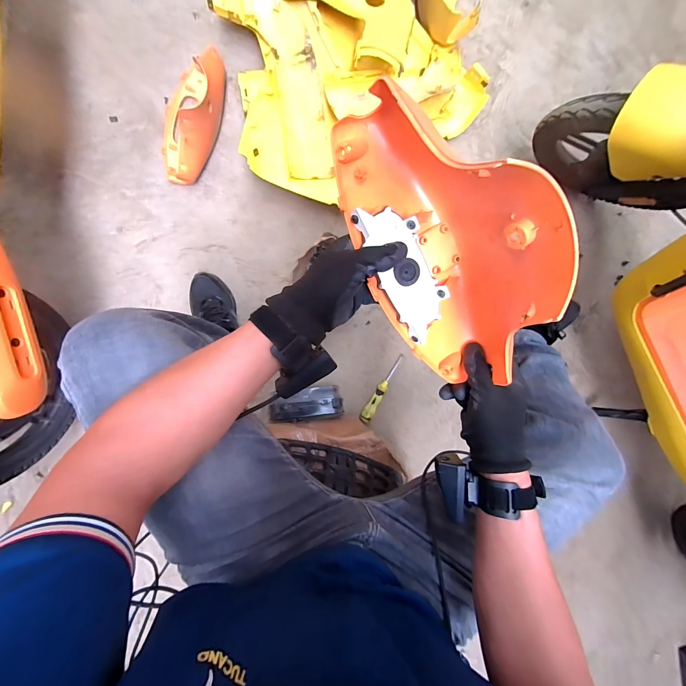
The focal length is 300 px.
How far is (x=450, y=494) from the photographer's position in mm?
341

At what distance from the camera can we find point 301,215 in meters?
0.75

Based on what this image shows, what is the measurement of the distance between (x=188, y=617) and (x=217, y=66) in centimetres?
94.5

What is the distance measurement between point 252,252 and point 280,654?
728mm

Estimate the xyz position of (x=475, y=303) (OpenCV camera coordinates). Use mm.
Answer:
(152, -45, 338)

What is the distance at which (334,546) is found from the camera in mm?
352

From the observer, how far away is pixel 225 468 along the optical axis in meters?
0.33

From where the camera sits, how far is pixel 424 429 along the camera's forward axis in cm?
83.6

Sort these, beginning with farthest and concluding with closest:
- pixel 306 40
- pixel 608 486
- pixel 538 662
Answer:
1. pixel 306 40
2. pixel 608 486
3. pixel 538 662

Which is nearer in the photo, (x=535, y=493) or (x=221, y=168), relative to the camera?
(x=535, y=493)

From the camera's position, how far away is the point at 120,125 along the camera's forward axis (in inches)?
27.25

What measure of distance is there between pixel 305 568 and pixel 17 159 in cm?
105.9

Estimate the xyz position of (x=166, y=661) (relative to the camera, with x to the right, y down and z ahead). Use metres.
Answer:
(-0.091, 0.165, 0.153)

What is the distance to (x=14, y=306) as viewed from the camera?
0.48 m

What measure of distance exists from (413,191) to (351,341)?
20.71 inches

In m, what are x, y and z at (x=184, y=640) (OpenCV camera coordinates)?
(-0.092, 0.174, 0.173)

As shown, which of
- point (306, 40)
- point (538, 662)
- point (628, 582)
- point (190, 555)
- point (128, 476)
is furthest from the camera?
point (628, 582)

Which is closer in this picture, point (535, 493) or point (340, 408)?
point (535, 493)

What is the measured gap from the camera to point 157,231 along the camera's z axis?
725 mm

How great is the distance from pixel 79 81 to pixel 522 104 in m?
1.13

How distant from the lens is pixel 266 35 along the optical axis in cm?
64.8

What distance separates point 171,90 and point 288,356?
837 mm

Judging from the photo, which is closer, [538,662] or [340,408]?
[538,662]
